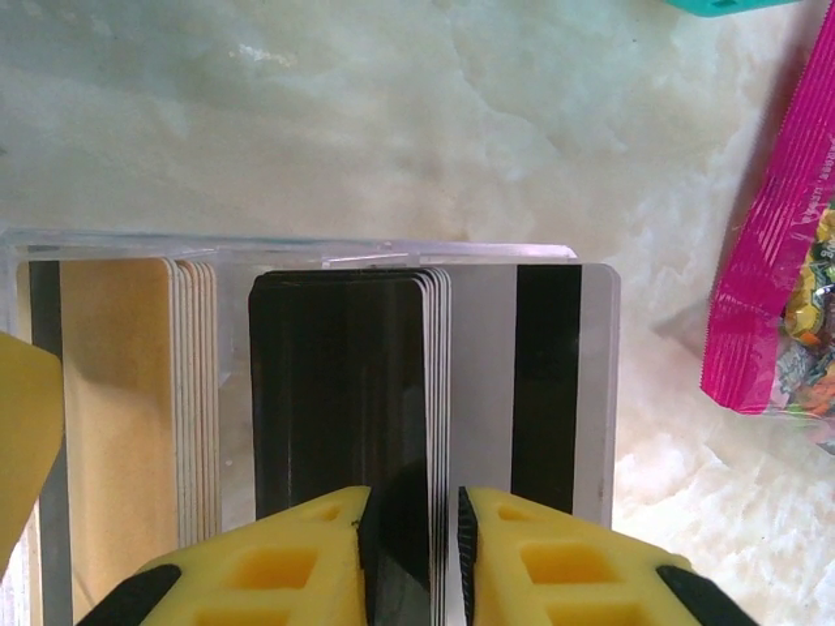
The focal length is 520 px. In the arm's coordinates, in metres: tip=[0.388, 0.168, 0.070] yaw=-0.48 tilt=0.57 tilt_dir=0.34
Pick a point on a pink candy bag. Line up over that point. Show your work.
Pink candy bag: pixel (770, 351)
Where the gripper would land: (421, 512)
Error right in the picture ≈ 0.165 m
Error up in the picture ≈ 0.017 m
Picture right, in the arm's axes = (cos(yaw), sin(yaw)) = (cos(-0.48), sin(-0.48)) = (0.887, -0.462)
Picture up, in the arm's axes = (-sin(yaw), cos(yaw)) = (0.462, 0.887)
Move = error right × picture right + error up × picture up = 0.165 × (0.887, -0.462) + 0.017 × (0.462, 0.887) = (0.154, -0.061) m
Target = tip + move = (0.388, 0.168) + (0.154, -0.061) = (0.542, 0.107) m
Length of the move = √(0.154² + (-0.061)²) = 0.166 m
Lined up already (within 0.02 m)? 0.166 ≥ 0.02, so no
